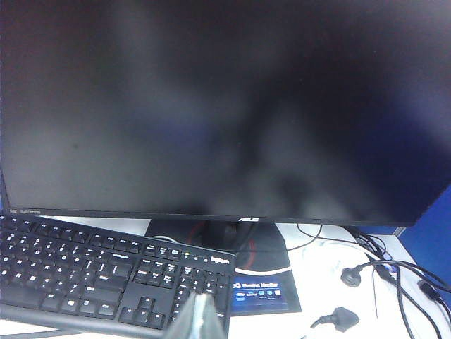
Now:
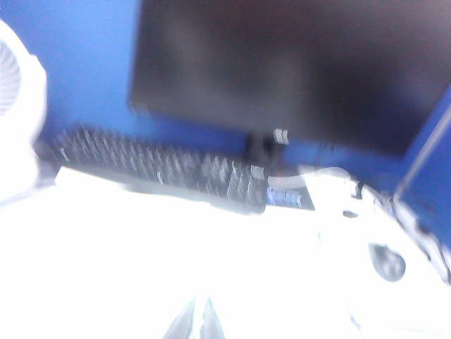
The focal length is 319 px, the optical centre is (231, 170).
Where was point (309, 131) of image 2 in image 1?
[288, 217]
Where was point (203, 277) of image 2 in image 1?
out of view
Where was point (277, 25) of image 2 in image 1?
[228, 96]
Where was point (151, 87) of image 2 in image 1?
[38, 191]
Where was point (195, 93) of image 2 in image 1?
[111, 191]
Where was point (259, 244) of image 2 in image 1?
out of view
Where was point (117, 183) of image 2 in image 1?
[8, 324]
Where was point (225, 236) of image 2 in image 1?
out of view
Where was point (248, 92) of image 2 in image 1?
[194, 183]
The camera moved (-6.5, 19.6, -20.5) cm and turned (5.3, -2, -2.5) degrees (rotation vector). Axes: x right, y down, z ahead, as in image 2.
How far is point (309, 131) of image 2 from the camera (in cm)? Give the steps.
In image 1: (288, 217)
Lens distortion: small
With the camera's turn undone = (288, 217) rotated by (-5.3, 2, 2.5) degrees = (298, 251)
Parallax in y = 251 - 131 = 120 px
Pixels from centre = 251 - 170 = 81 px
Depth = (focal length * move down - pixels from centre * move ahead) / parallax = (319 * 19.6 - 81 * (-20.5)) / 120 = (6252.4 - (-1660.5)) / 120 = 7912.9 / 120 = 65.9 cm
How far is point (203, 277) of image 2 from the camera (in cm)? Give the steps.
In image 1: out of view, so can't triangulate
Estimated depth ≈ 48.2 cm
